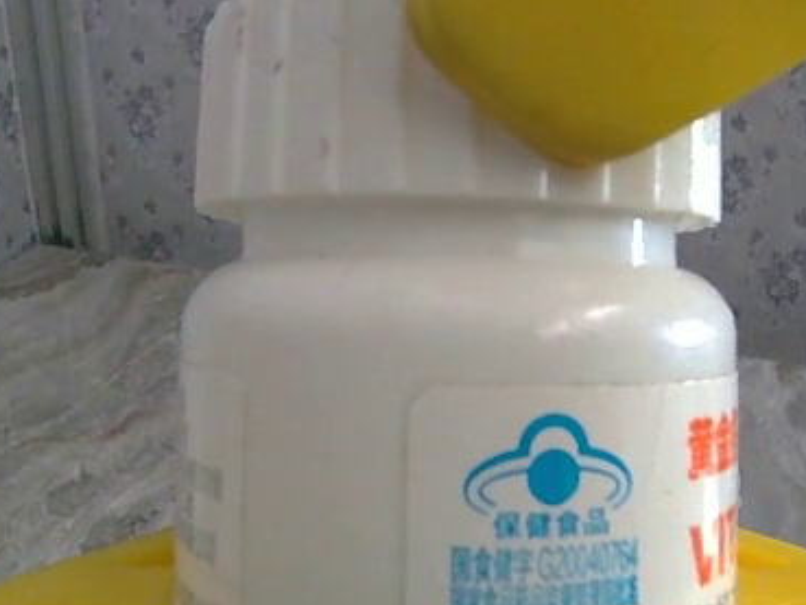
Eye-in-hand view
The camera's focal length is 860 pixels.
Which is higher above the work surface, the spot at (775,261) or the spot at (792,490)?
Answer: the spot at (775,261)
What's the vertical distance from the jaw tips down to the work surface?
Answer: 0.242 metres
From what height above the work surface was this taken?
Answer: 0.314 metres
